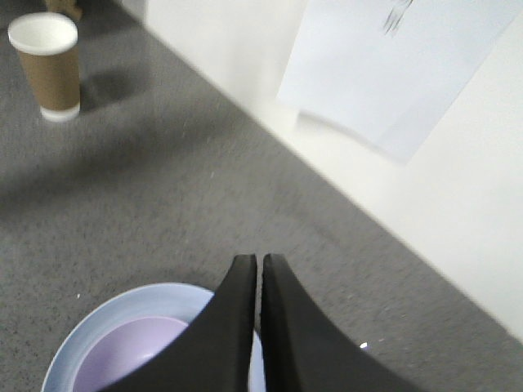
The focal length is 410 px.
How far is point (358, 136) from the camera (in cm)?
56.5
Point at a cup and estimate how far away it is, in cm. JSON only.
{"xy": [44, 37], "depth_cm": 60.4}
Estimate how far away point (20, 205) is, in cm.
52.9
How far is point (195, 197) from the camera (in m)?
0.598
